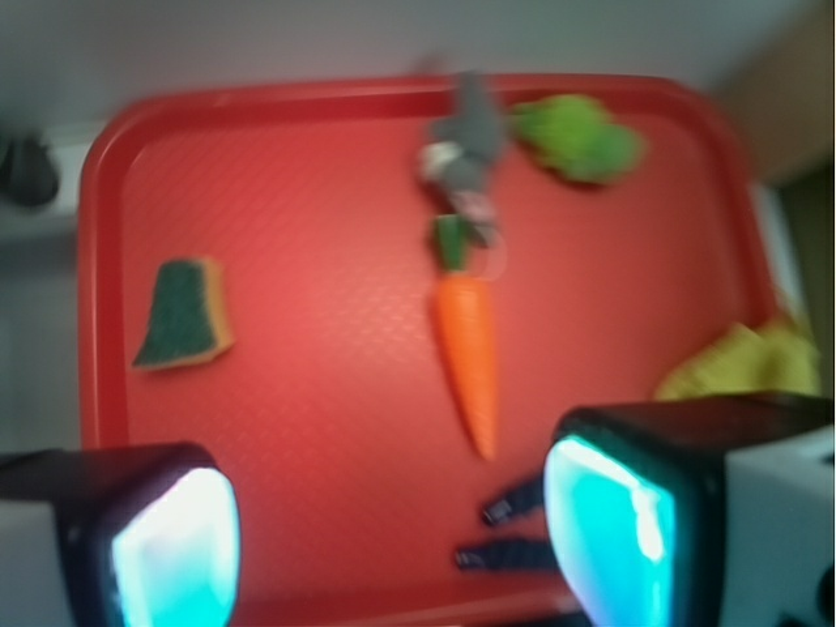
**If the carrot and the green sponge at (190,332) were packed into a tray keeping their left-to-right order from the photo, which end would the green sponge go in, right or left?**
left

**As a diptych made by cutting this image in two, which panel omits the green sponge, right or left?**
right

